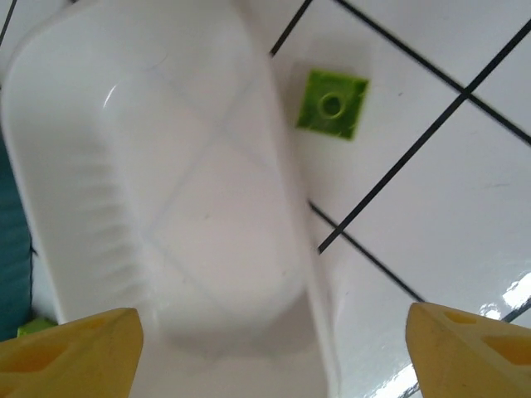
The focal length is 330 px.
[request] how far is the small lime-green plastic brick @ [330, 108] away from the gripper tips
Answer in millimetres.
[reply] 119 millimetres
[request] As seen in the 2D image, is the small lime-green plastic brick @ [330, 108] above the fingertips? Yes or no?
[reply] yes
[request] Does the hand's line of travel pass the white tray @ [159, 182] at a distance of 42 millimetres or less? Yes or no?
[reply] no
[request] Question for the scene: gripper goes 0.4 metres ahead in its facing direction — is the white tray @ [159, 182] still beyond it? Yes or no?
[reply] no
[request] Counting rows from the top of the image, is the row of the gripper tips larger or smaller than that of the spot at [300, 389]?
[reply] smaller
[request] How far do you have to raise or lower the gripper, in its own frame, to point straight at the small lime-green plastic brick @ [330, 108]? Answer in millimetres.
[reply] up 40 millimetres
